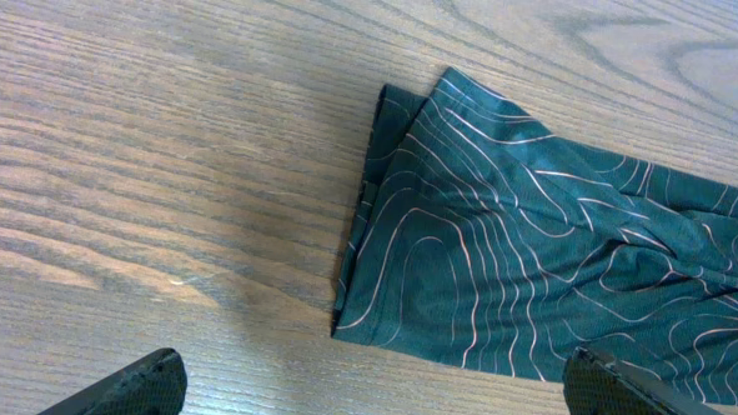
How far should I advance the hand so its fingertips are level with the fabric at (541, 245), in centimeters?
15 centimeters
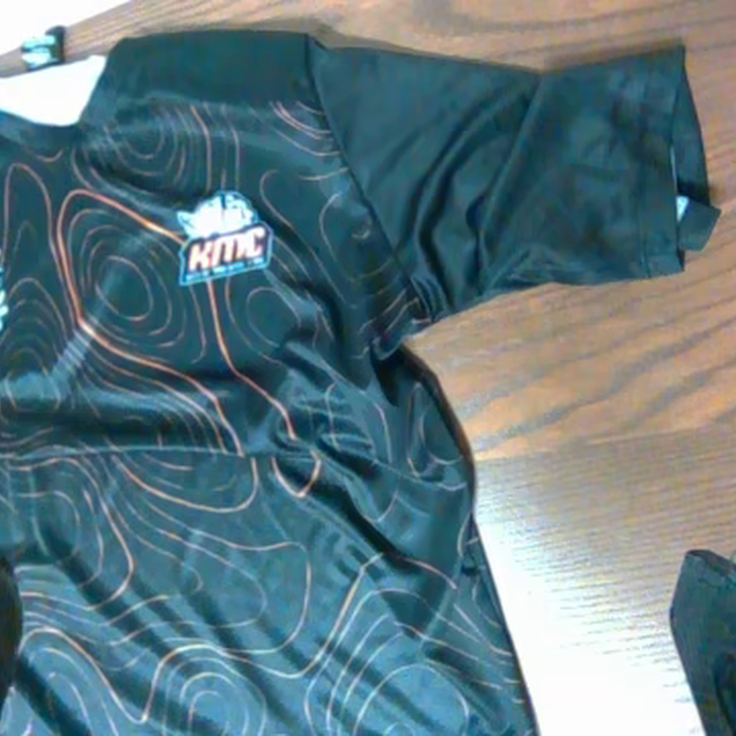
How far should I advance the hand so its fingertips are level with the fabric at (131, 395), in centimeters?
34 centimeters
